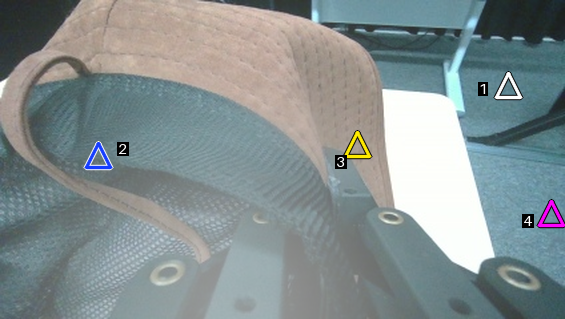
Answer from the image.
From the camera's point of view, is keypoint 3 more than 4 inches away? Yes
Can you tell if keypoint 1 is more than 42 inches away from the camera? Yes
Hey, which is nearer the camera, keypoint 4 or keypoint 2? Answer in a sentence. Keypoint 2 is the nearer one.
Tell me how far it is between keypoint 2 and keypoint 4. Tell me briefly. approx 51.0 inches
